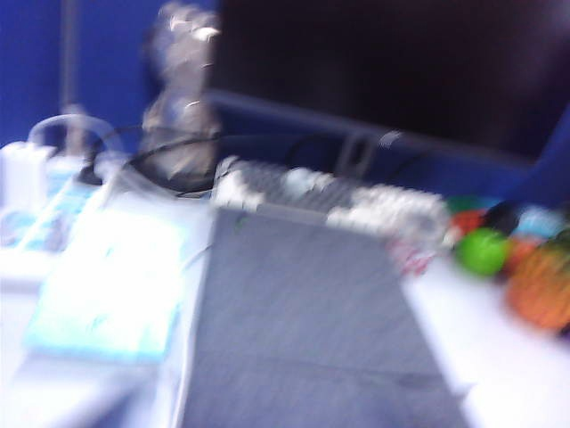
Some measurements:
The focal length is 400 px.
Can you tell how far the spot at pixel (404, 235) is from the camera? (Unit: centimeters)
~67.4 centimeters
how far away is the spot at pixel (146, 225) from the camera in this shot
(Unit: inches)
~19.2 inches
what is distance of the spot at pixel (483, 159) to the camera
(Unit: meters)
~0.722 meters
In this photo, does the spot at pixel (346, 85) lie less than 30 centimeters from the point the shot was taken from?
no
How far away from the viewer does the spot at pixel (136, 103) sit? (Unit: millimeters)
~722 millimeters
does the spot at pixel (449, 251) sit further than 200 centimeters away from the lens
no
